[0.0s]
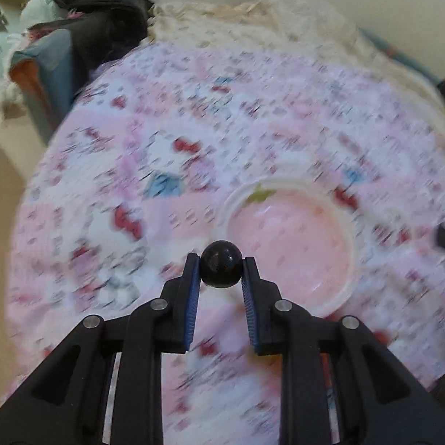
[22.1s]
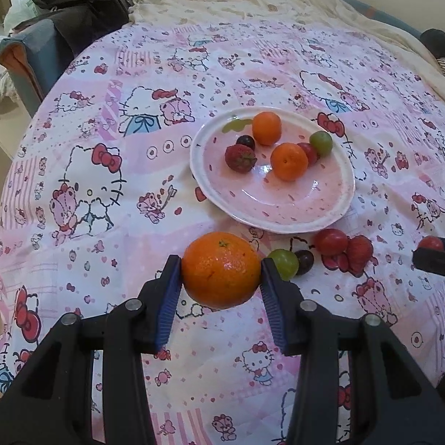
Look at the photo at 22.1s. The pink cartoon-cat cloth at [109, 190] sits 23.5 cm from the camera.
